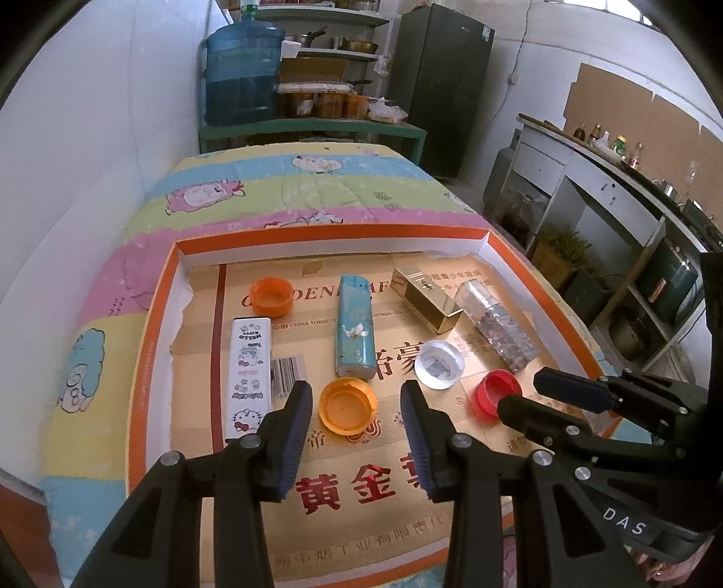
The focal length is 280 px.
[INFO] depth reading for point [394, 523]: 0.106 m
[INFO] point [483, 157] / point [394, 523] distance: 2.370 m
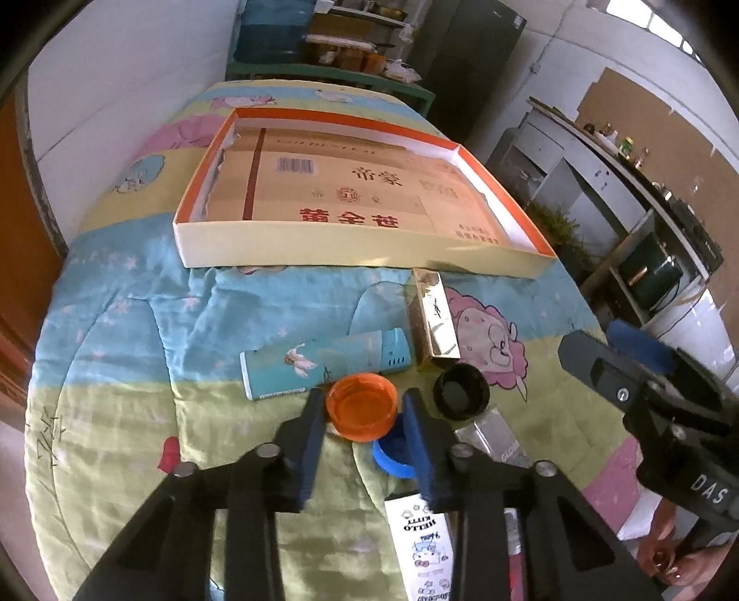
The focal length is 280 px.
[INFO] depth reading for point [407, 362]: 0.138 m
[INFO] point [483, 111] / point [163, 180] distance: 2.466 m
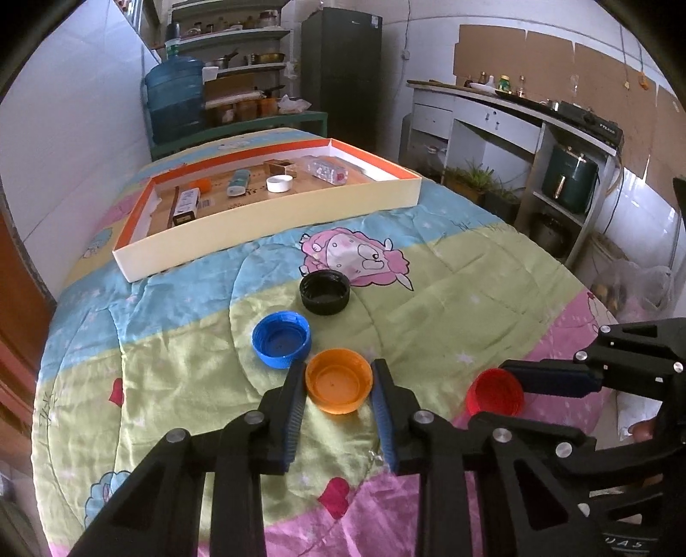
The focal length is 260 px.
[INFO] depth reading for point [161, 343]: 0.133 m
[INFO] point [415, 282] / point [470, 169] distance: 1.478 m
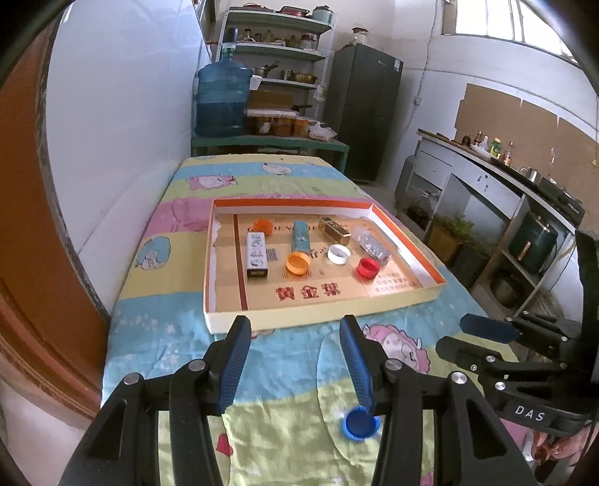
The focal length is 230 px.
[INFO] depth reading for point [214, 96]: 0.817 m
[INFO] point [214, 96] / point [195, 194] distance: 0.759 m
